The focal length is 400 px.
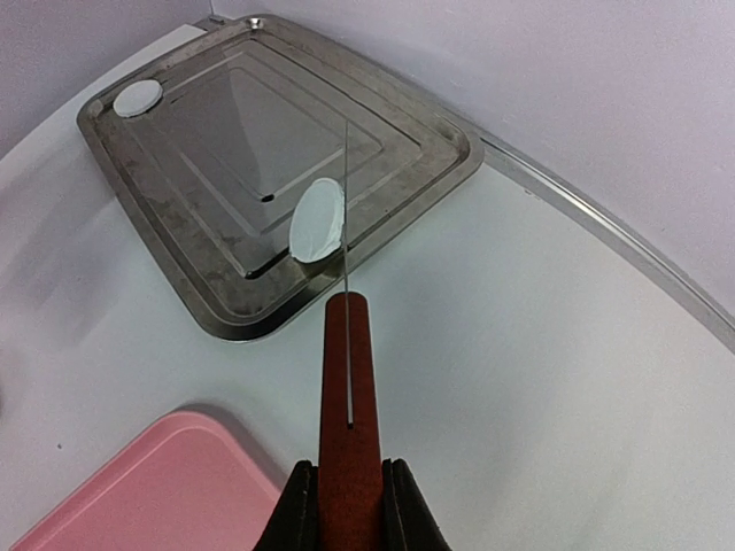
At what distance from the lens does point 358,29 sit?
0.350 m

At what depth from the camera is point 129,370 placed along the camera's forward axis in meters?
0.221

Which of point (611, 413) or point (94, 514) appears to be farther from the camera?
point (611, 413)

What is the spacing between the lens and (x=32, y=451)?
18.9 centimetres

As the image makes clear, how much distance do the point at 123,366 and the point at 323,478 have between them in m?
0.204

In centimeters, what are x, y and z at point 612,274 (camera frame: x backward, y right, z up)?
(-26.2, 19.4, 0.1)

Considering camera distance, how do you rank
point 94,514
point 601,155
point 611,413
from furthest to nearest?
1. point 601,155
2. point 611,413
3. point 94,514

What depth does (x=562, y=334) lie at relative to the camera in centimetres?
23.9

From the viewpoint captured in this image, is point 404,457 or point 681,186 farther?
point 681,186

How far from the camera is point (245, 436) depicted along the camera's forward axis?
0.683 feet

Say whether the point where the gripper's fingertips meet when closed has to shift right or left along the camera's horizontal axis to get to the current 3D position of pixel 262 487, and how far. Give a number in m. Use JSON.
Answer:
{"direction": "left", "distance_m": 0.056}

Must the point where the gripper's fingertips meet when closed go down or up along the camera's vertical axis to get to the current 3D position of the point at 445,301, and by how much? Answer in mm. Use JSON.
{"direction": "up", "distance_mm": 35}

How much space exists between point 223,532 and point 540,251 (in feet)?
0.907

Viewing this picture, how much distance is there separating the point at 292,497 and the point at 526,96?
1.088 ft

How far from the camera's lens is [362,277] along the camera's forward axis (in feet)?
0.840

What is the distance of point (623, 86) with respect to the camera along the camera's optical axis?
223mm

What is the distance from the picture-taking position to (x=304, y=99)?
33.5 cm

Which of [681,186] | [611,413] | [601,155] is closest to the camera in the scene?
[611,413]

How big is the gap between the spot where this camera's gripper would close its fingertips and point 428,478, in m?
0.128

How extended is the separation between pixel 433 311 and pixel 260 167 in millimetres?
172

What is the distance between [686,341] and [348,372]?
0.955ft

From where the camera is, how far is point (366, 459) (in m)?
0.085

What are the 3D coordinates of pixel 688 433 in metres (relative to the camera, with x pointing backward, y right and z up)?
(-0.204, 0.241, -0.115)

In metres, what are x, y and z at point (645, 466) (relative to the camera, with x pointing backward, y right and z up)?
(-0.196, 0.192, -0.128)

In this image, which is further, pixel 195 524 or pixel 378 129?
pixel 378 129

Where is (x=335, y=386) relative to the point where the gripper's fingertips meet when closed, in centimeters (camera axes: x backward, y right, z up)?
(-1.2, -0.9, 2.1)

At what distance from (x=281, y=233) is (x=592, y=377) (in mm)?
232
